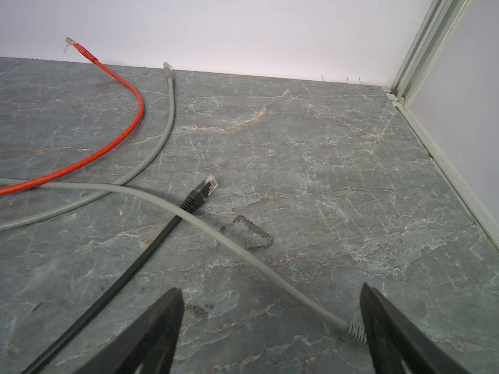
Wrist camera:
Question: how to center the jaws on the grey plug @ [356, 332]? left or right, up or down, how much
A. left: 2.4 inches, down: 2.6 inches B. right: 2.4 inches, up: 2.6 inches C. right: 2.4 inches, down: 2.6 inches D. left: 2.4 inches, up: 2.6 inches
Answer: C

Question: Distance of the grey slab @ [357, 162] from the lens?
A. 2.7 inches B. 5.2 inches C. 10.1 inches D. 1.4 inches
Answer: C

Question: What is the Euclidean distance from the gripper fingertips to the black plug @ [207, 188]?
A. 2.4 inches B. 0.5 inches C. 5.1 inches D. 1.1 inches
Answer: C

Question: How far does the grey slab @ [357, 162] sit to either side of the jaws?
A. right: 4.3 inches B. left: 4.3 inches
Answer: A

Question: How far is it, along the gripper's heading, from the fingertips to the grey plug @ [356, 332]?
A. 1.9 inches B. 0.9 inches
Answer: B

